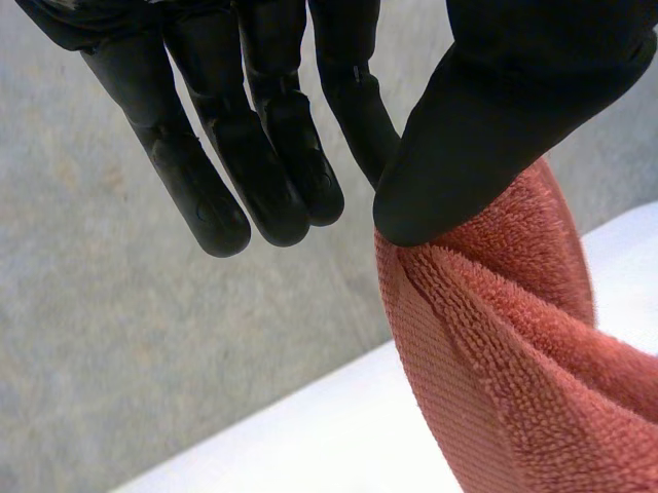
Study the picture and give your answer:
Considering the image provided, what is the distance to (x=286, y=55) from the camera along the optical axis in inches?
5.27

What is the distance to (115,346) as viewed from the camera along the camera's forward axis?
1.885ft

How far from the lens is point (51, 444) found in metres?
0.55

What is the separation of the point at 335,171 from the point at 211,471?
0.47m

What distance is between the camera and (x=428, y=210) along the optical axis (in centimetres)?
8.7

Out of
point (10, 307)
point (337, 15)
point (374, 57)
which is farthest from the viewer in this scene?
point (374, 57)

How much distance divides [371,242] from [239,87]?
1.852ft

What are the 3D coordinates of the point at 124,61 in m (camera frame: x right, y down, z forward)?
(-0.053, -0.049, 0.103)

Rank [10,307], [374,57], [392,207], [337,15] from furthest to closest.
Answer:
1. [374,57]
2. [10,307]
3. [337,15]
4. [392,207]

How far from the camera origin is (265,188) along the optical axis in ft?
0.41

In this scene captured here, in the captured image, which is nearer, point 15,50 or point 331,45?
point 331,45

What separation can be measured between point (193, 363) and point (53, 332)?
0.637ft

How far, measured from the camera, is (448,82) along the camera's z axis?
0.227 feet

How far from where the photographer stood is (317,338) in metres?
0.65

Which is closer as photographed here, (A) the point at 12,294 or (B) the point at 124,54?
(B) the point at 124,54

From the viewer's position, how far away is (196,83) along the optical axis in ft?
0.40

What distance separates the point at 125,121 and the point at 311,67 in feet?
1.01

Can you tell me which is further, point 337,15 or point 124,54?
point 337,15

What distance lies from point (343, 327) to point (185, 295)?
25.2 cm

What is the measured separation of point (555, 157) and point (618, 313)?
1.475 feet

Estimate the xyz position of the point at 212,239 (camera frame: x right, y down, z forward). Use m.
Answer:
(-0.034, -0.003, 0.116)

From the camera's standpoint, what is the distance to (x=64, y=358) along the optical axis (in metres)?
0.56

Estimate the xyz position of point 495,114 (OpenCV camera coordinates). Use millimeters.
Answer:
(27, -22, 66)
